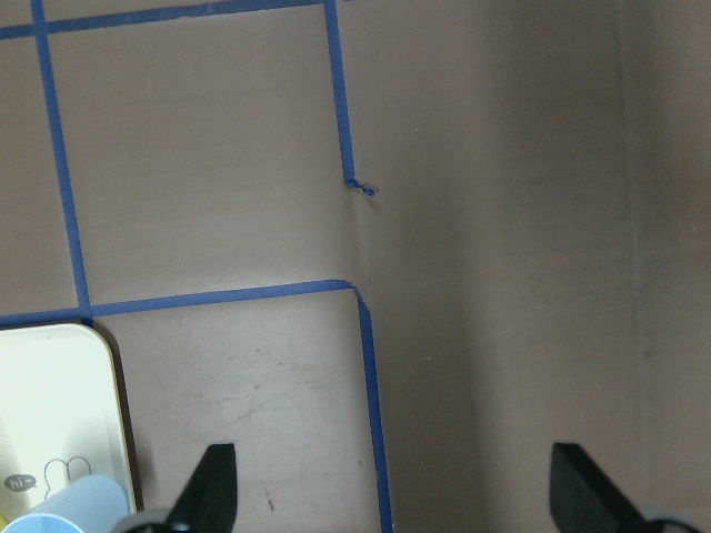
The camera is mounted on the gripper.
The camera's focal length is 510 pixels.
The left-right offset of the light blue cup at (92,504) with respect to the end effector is 0.22 m left.
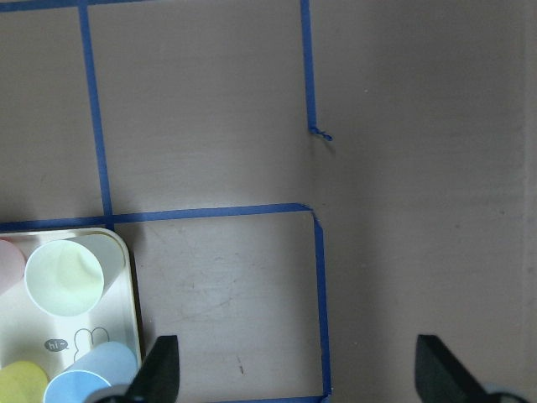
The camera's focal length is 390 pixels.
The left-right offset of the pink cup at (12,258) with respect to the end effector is 0.28 m left.
